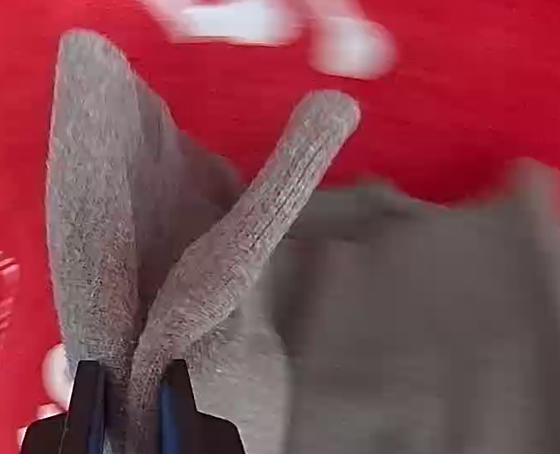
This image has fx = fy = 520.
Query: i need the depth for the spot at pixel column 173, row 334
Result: Roughly 11.5 cm from the viewpoint.
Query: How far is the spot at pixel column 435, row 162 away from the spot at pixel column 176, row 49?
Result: Roughly 14.8 cm.
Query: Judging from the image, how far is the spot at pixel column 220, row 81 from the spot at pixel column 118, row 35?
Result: Close to 5.7 cm.
